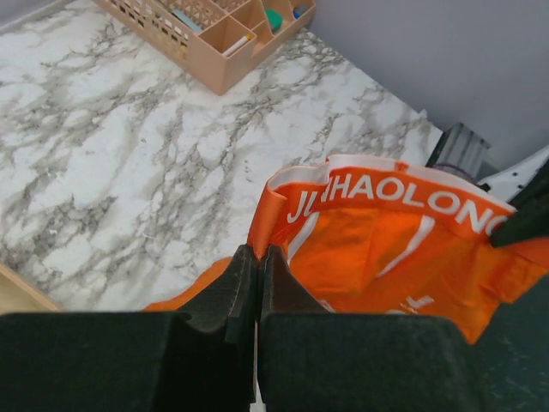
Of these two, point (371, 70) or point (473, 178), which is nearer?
point (473, 178)

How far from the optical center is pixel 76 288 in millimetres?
424

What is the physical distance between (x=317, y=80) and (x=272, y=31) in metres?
0.130

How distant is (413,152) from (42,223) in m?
0.656

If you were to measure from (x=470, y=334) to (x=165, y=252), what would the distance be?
377mm

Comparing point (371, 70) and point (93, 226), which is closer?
point (93, 226)

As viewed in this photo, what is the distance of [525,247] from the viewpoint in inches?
9.26

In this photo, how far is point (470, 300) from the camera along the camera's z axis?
0.265 m

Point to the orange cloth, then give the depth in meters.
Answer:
[386,250], 0.251 meters

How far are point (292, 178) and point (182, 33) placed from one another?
49.8 cm

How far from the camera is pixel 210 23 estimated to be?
0.605 metres

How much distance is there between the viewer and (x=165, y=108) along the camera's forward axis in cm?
56.4

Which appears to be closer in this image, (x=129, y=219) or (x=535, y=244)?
(x=535, y=244)

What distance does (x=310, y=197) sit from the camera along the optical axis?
0.182m

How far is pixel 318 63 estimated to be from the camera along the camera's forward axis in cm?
71.6

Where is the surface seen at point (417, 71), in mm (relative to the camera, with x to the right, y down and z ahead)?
(300, -296, 715)

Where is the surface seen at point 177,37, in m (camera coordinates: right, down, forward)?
(-0.165, -0.287, 0.555)

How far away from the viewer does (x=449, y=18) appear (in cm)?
61.3
